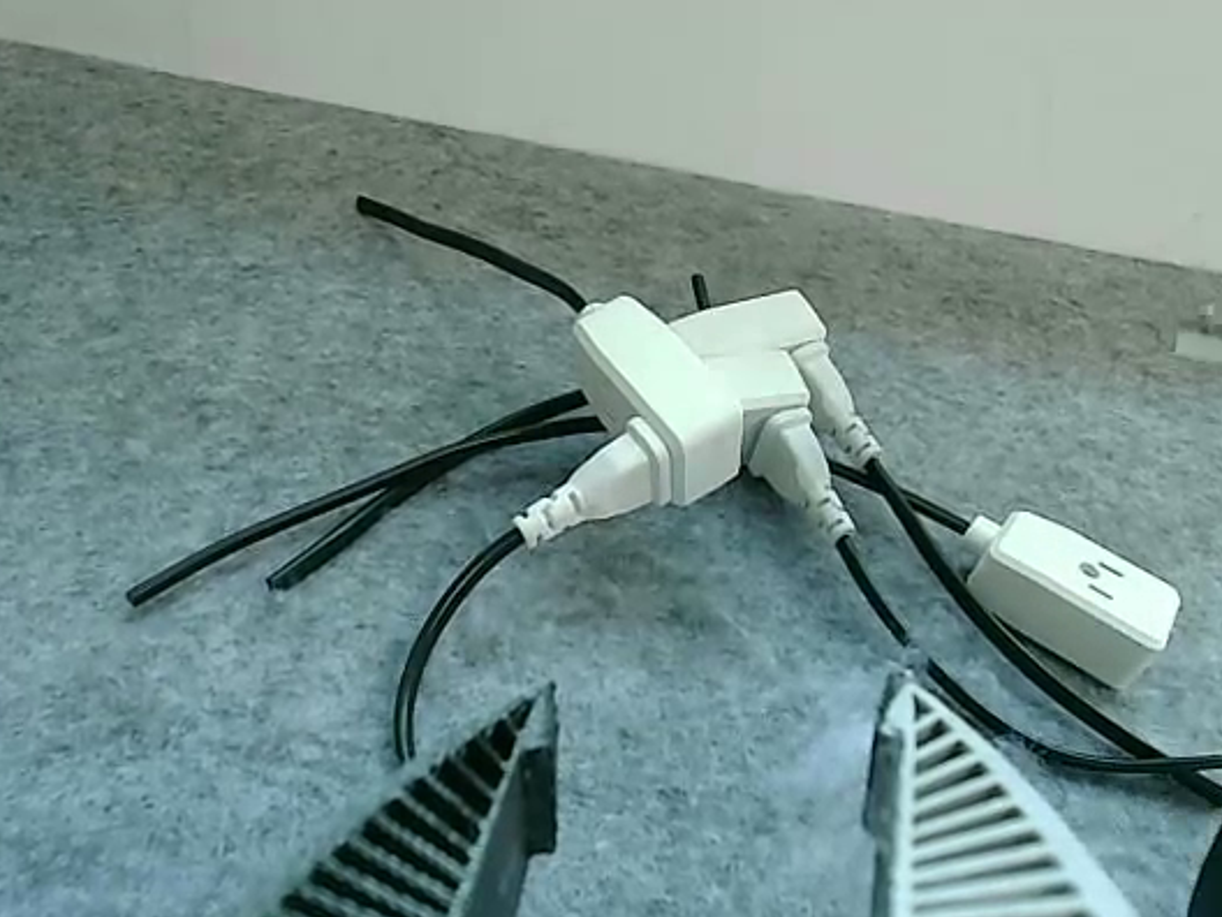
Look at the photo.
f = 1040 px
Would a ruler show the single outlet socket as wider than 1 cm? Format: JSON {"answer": true}
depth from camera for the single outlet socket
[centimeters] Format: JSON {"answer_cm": 26.3}
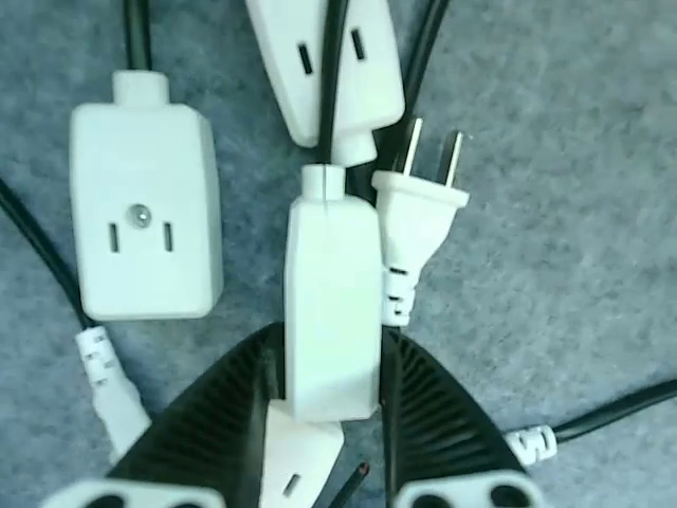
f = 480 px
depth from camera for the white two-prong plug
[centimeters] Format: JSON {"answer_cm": 12.3}
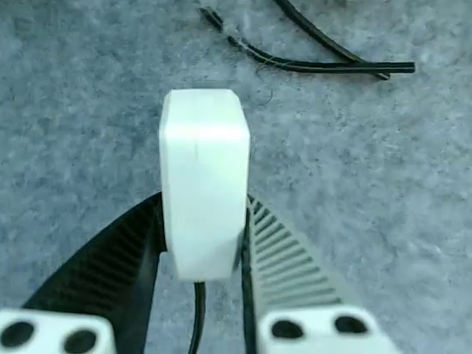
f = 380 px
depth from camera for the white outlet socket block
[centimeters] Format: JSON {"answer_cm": 10.1}
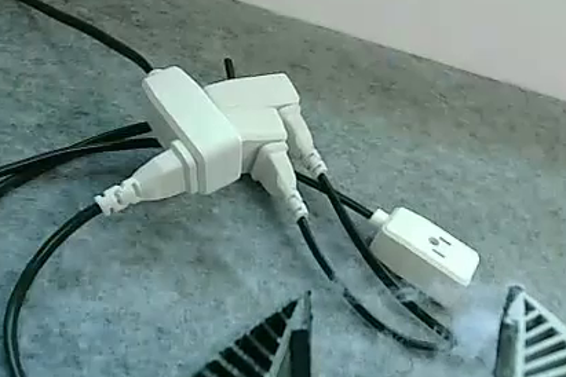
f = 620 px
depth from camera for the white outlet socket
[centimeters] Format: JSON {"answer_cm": 28.7}
